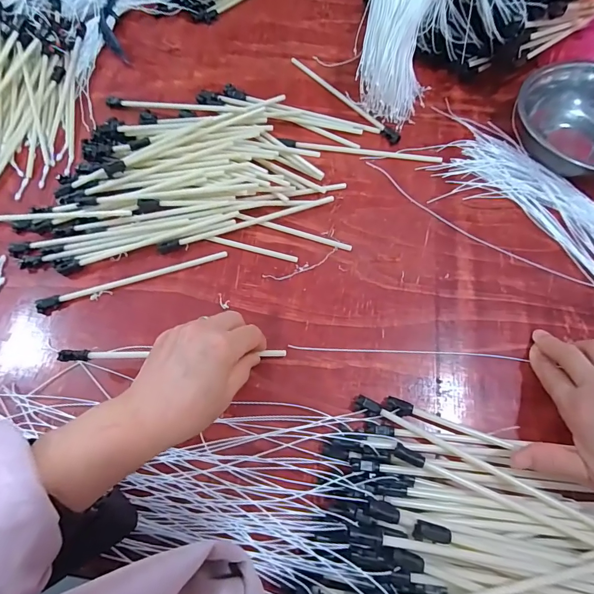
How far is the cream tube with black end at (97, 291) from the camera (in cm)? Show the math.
Edges: (37, 309), (227, 256)
Actual size ≈ 20.9 cm
Size in pixels = √((227 - 37)² + (309 - 256)²) = 197 px
Focal length ≈ 370 px
Distance = focal length · actual size / size in pixels = 370 · 20.9 / 197 = 39.3 cm
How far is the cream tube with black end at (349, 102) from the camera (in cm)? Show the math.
Edges: (294, 58), (398, 142)
Actual size ≈ 17.5 cm
Size in pixels = √((398 - 294)² + (142 - 58)²) = 134 px
Distance = focal length · actual size / size in pixels = 370 · 17.5 / 134 = 48.3 cm
